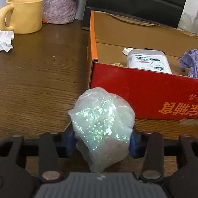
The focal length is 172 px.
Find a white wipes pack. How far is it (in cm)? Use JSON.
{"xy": [147, 61], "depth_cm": 23.9}
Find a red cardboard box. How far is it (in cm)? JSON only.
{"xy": [172, 99], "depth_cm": 18.5}
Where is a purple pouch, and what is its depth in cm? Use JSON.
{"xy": [197, 63], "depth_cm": 28.3}
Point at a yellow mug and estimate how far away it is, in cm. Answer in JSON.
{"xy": [22, 15], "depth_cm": 33.4}
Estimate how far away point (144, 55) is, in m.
0.26
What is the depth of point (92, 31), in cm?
22.1
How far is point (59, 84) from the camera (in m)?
0.23
